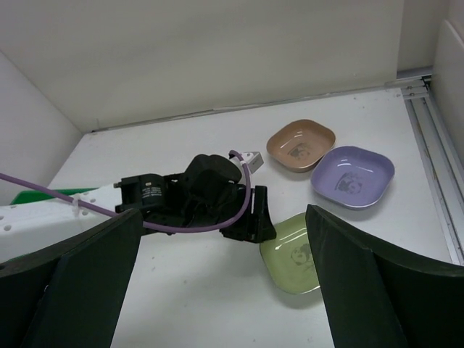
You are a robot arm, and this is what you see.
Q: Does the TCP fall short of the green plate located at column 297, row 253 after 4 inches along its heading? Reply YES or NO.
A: YES.
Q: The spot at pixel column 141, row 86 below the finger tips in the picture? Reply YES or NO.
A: NO.
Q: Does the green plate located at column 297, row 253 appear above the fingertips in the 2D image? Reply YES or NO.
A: NO.
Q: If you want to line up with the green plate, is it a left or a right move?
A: Right.
